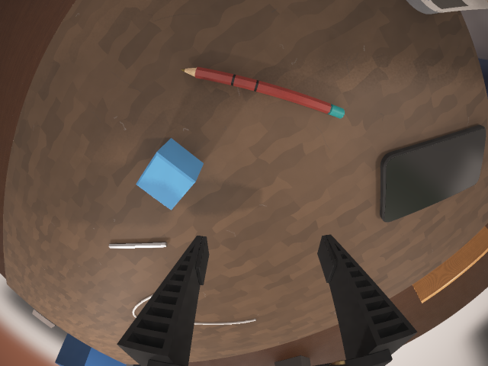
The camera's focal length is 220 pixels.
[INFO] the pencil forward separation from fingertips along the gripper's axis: 4.7 centimeters.
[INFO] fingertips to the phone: 16.5 centimeters.
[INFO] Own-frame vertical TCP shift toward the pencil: Up.
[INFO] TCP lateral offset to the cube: 5.9 centimeters to the left.
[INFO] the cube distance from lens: 13.4 centimeters.
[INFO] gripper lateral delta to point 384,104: 9.2 centimeters to the right.
